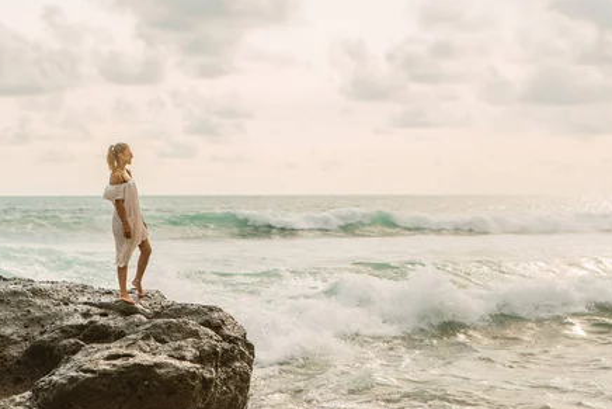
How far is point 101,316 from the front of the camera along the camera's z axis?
6673 mm

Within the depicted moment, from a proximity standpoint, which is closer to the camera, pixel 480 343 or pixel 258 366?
pixel 258 366

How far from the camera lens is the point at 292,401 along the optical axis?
8.44 meters

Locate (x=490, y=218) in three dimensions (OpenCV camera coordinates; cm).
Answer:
(922, 70, 4342)

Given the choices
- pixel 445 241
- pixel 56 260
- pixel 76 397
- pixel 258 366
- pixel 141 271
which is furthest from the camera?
pixel 445 241

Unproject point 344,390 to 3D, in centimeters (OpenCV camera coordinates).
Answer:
(40, 192, 894)

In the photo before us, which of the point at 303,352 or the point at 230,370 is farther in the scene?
the point at 303,352

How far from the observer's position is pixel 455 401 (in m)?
8.40

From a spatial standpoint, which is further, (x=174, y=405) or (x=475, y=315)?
(x=475, y=315)

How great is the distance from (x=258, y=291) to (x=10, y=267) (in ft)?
20.0

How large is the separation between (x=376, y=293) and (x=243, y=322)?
322 cm

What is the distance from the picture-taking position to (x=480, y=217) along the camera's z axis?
143 feet

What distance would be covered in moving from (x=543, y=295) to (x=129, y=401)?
11.4 meters

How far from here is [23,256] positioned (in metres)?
19.7

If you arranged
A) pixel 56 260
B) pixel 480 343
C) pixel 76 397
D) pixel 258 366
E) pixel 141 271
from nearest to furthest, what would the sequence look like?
pixel 76 397 → pixel 141 271 → pixel 258 366 → pixel 480 343 → pixel 56 260

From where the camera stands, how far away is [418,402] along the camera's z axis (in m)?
8.35

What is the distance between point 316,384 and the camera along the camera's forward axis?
9.29 m

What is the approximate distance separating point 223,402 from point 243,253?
762 inches

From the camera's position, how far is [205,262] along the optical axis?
867 inches

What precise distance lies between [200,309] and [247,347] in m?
0.47

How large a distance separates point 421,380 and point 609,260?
51.5 feet

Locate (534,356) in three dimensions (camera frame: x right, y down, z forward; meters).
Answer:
(2.99, 1.99, 11.43)

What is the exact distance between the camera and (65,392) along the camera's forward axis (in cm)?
542
